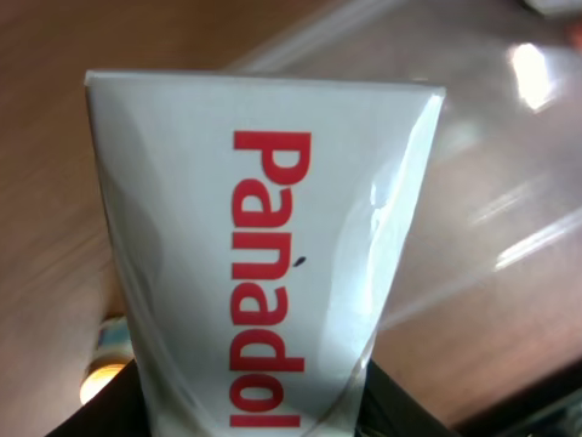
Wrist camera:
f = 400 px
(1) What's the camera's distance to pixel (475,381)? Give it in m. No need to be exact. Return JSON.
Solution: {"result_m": 0.37}
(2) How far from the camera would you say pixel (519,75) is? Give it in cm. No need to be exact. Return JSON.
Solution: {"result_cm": 27}
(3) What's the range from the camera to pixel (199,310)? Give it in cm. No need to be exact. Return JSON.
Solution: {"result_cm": 6}
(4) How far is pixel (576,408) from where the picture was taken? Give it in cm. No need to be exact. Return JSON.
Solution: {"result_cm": 39}
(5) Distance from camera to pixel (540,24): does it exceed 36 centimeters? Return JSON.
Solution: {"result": false}
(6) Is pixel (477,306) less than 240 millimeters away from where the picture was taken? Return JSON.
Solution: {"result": false}
